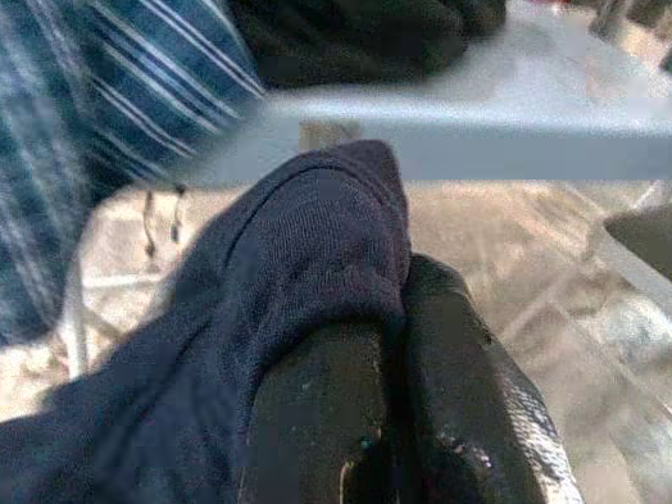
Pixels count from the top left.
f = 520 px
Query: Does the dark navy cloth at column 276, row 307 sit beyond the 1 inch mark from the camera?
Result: Yes.
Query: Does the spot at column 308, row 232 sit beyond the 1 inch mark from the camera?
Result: Yes.
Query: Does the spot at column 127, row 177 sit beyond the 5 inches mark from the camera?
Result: Yes.
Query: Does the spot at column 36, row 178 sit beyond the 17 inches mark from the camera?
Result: No.
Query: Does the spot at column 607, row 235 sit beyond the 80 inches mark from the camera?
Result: No.
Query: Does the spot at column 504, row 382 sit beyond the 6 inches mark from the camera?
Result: No.
